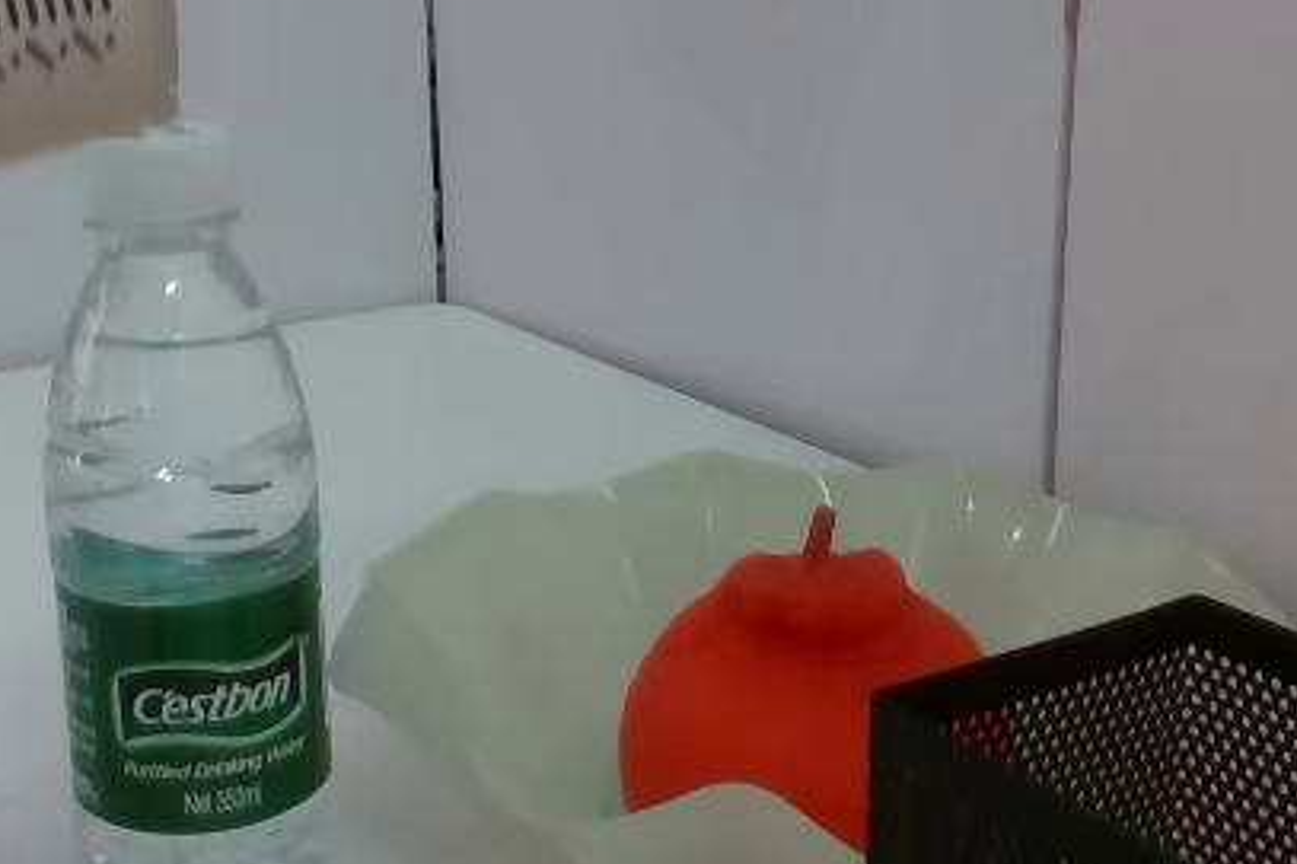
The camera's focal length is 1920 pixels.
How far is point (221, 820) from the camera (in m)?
0.419
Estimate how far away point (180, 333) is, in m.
0.406
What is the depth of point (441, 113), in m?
0.982
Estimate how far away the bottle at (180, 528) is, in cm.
41.6
